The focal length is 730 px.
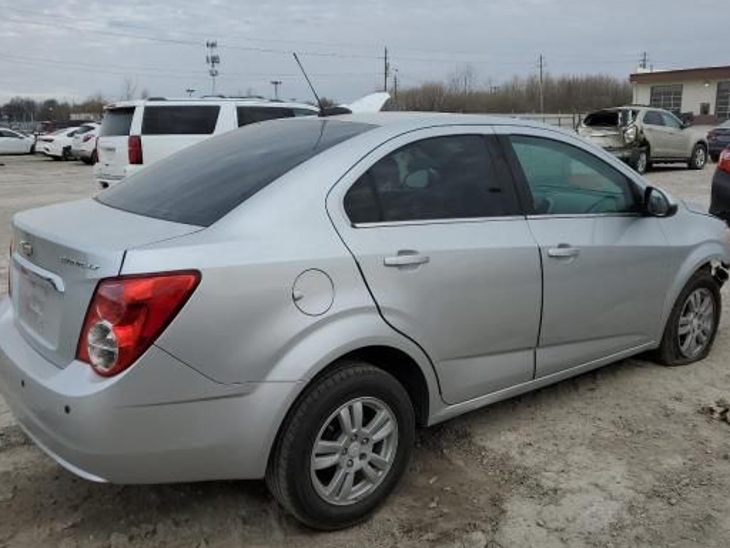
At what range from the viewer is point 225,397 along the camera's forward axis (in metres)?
2.55

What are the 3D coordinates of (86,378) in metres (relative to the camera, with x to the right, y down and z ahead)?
(-0.96, 0.36, 2.49)

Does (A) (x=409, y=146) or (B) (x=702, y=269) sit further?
(B) (x=702, y=269)

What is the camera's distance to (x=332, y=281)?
2.76 metres

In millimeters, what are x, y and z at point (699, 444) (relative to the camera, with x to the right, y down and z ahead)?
(1689, 861, 3720)

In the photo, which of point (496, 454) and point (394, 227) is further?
point (496, 454)

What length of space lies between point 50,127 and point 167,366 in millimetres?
39598

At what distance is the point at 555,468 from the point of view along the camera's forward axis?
11.4 ft

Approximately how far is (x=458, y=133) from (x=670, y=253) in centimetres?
170

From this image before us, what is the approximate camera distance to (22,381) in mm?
2762

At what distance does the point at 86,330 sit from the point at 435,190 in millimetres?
1601

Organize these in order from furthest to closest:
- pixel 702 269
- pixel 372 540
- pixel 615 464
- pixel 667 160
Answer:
pixel 667 160, pixel 702 269, pixel 615 464, pixel 372 540

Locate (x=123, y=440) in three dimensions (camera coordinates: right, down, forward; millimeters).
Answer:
(-815, 560, 2449)

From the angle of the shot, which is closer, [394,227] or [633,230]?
[394,227]

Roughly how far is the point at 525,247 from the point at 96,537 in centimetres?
225

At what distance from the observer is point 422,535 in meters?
2.94

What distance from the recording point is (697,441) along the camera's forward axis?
376 cm

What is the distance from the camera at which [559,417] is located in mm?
4039

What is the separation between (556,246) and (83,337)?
87.9 inches

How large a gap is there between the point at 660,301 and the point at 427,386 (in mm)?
1919

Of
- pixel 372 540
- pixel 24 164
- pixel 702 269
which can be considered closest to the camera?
pixel 372 540

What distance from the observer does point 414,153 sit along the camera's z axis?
3.28m

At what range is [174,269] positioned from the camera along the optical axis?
8.05 ft
